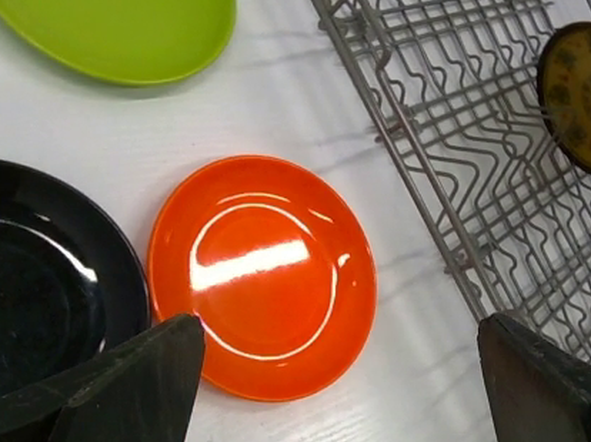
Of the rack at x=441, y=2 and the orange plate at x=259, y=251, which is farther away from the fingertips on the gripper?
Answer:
The rack.
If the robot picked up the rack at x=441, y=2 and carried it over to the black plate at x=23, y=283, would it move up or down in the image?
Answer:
Down.
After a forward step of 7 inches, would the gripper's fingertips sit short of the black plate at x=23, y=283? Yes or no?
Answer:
No.
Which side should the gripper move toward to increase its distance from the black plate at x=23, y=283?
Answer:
Right.
